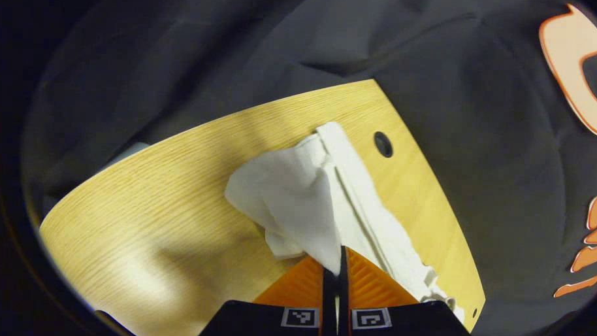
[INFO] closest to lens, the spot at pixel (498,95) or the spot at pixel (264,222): the spot at pixel (264,222)
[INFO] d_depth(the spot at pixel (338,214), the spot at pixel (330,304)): 0.174 meters
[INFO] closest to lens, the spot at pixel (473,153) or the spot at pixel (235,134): the spot at pixel (235,134)
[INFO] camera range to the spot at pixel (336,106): 0.357 meters
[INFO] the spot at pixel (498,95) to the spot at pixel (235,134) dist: 0.482 meters
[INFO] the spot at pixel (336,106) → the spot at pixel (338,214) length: 0.221 meters
